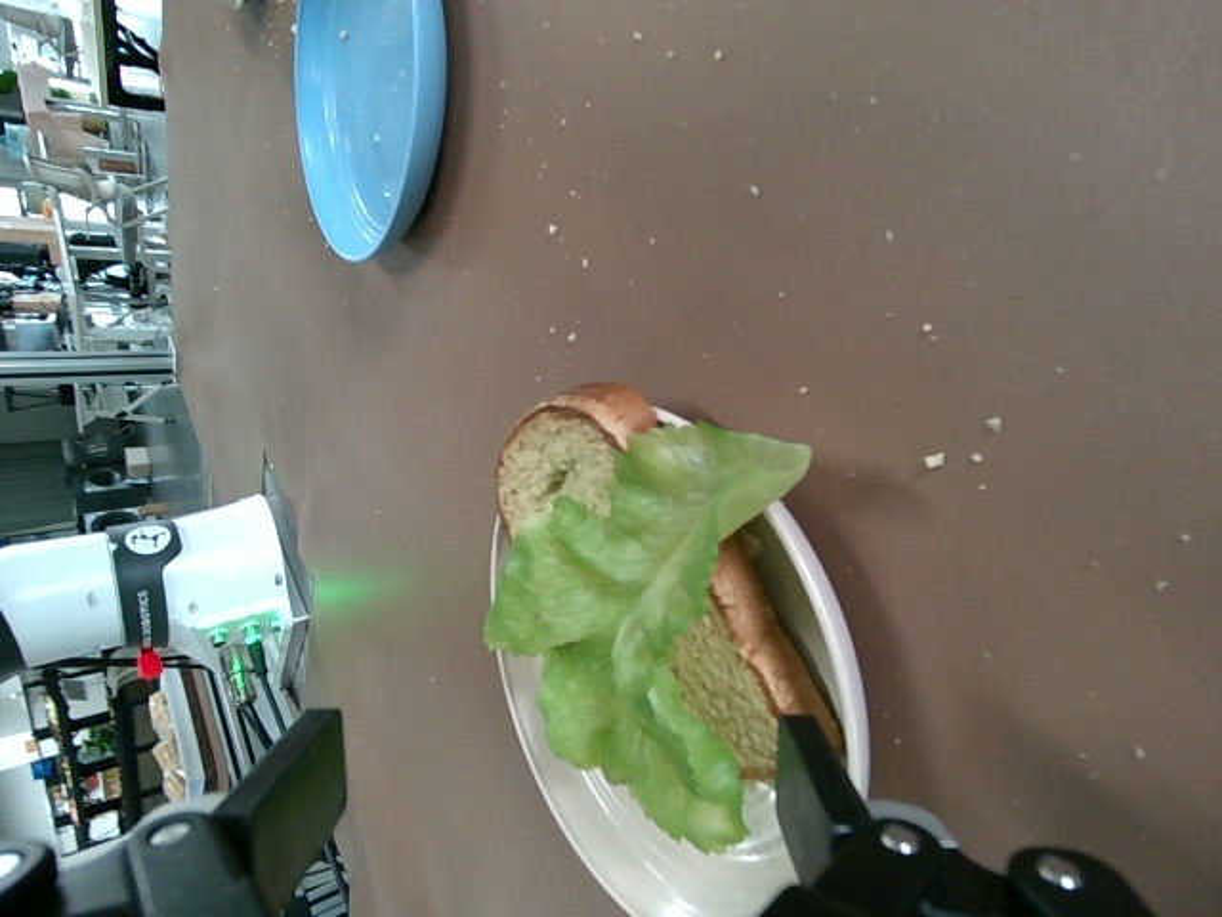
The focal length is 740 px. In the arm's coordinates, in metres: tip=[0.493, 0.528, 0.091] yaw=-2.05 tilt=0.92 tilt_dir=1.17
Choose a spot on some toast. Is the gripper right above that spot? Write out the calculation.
Toast: pixel (743, 640)
Spot straight below the gripper: (812, 631)
Error right in the picture: about -0.013 m
Error up in the picture: about -0.002 m
Picture right, in the arm's axes = (cos(yaw), sin(yaw)) = (cos(-2.05), sin(-2.05)) = (-0.461, -0.887)
Picture up, in the arm's axes = (-sin(yaw), cos(yaw)) = (0.887, -0.461)
Move = error right * picture right + error up * picture up = -0.013 * (-0.461, -0.887) + (-0.002) * (0.887, -0.461) = (0.004, 0.012) m
New position = tip + move = (0.493, 0.528) + (0.004, 0.012) = (0.497, 0.540) m
Distance to move = sqrt(0.004^2 + 0.012^2) = 0.013 m
Lined up (within 0.02 m)? 0.013 < 0.02, so yes
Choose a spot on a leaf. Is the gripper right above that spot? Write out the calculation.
Leaf: pixel (634, 606)
Spot straight below the gripper: (812, 631)
Error right in the picture: about -0.042 m
Error up in the picture: about 0.004 m
Picture right, in the arm's axes = (cos(yaw), sin(yaw)) = (cos(-2.05), sin(-2.05)) = (-0.461, -0.887)
Picture up, in the arm's axes = (-sin(yaw), cos(yaw)) = (0.887, -0.461)
Move = error right * picture right + error up * picture up = -0.042 * (-0.461, -0.887) + 0.004 * (0.887, -0.461) = (0.023, 0.035) m
New position = tip + move = (0.493, 0.528) + (0.023, 0.035) = (0.516, 0.563) m
Distance to move = sqrt(0.023^2 + 0.035^2) = 0.042 m
Lined up (within 0.02 m)? 0.042 >= 0.02, so no
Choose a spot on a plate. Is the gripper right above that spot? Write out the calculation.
Plate: pixel (825, 606)
Spot straight below the gripper: (812, 631)
Error right in the picture: about 0.014 m
Error up in the picture: about 0.015 m
Picture right, in the arm's axes = (cos(yaw), sin(yaw)) = (cos(-2.05), sin(-2.05)) = (-0.461, -0.887)
Picture up, in the arm's axes = (-sin(yaw), cos(yaw)) = (0.887, -0.461)
Move = error right * picture right + error up * picture up = 0.014 * (-0.461, -0.887) + 0.015 * (0.887, -0.461) = (0.007, -0.019) m
New position = tip + move = (0.493, 0.528) + (0.007, -0.019) = (0.500, 0.509) m
Distance to move = sqrt(0.007^2 + (-0.019)^2) = 0.02025 m
Lined up (within 0.02 m)? 0.02025 >= 0.02, so no
